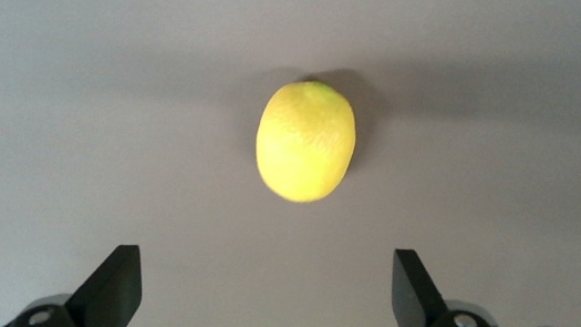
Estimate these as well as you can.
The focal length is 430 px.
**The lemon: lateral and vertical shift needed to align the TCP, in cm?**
1.7 centimeters right, 4.5 centimeters up

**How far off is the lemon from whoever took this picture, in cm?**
approx. 24.8 centimeters

